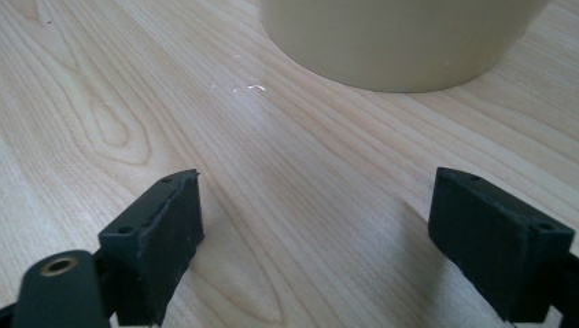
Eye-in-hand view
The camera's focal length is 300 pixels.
Q1. Compute the depth of the tub @ (402, 40) in camera coordinates. [millimeters] Leave out the unit.
A1. 109

Q2. Estimate the distance from the camera to the spot at pixel (15, 74). [millimeters] Leave out the unit.
A2. 138

Q3. distance from the spot at pixel (246, 140) to the tub @ (402, 40)? [millimeters] Leave out the unit.
A3. 70

Q4. What depth does the camera see the spot at pixel (480, 183) at? [millimeters] Leave out the unit.
A4. 74

Q5. What distance is there between the spot at pixel (369, 51) and the spot at pixel (480, 183)? [millimeters] Leave out the unit.
A5. 66

Q6. The spot at pixel (15, 74) to the spot at pixel (168, 72), how far? [millimeters] Leave out the unit.
A6. 71

